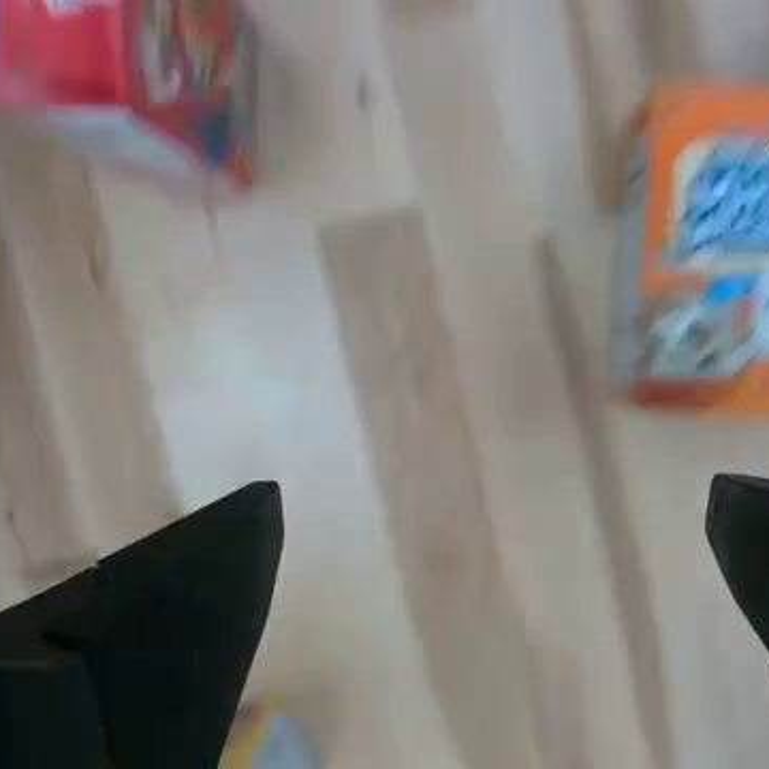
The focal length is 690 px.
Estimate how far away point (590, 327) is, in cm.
29.4
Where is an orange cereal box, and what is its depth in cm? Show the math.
Pixel: (738, 167)
Endpoints: (720, 411), (745, 87)
Span in pixels = sqrt((745 - 720)^2 + (411 - 87)^2) = 325 px
Actual span: about 11.7 cm
Depth = focal length * actual span / span in pixels = 690 * 11.7 / 325 = 24.8 cm
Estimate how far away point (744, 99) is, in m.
0.247
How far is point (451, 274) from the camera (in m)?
0.293
